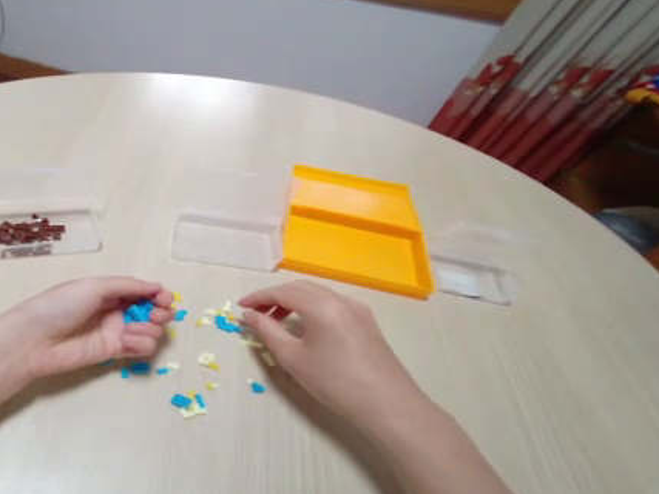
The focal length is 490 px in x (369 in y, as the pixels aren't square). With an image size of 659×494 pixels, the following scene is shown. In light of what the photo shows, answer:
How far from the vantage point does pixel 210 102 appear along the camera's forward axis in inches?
26.07

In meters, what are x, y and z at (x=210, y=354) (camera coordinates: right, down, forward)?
(-0.081, 0.101, 0.348)

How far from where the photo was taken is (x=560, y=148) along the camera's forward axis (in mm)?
1934

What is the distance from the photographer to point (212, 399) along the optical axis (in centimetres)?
32.5

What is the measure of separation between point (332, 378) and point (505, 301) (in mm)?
263

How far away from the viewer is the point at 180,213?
0.456m

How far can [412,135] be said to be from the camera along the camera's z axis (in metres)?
0.764

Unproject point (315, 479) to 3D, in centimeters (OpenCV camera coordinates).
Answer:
(-1.2, 17.8, 31.6)

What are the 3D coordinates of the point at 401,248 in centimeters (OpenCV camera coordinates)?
(5.8, 0.1, 52.3)

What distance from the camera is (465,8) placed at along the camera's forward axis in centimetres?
172.0

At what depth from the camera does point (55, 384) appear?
0.287 meters

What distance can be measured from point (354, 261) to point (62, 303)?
0.924 ft

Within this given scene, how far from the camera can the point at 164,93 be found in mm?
655

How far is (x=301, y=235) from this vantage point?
1.566 ft
